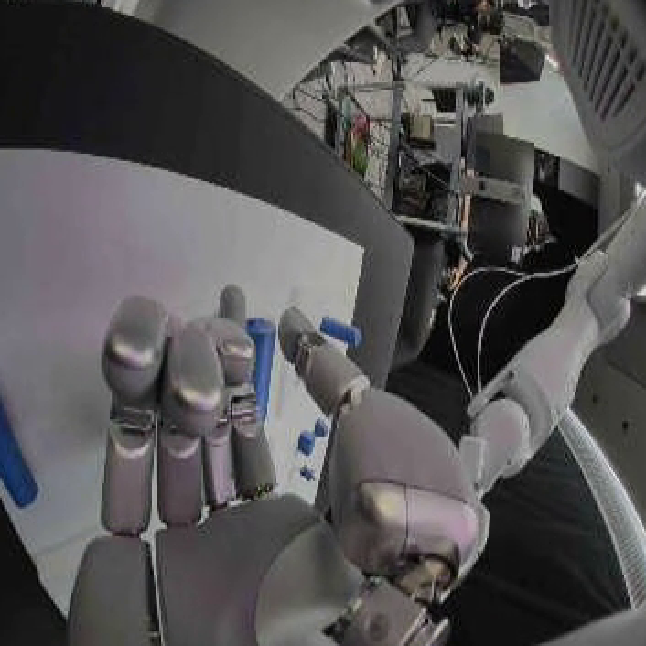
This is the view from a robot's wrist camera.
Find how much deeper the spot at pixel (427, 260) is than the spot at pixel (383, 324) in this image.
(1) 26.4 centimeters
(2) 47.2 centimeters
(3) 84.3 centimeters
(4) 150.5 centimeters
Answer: (3) 84.3 centimeters
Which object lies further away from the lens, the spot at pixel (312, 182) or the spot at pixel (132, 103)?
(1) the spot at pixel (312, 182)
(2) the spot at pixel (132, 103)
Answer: (1) the spot at pixel (312, 182)
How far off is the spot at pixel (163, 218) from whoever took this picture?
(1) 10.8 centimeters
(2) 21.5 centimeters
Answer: (1) 10.8 centimeters
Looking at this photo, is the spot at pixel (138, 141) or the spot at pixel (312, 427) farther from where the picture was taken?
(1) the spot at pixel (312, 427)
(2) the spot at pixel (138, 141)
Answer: (1) the spot at pixel (312, 427)
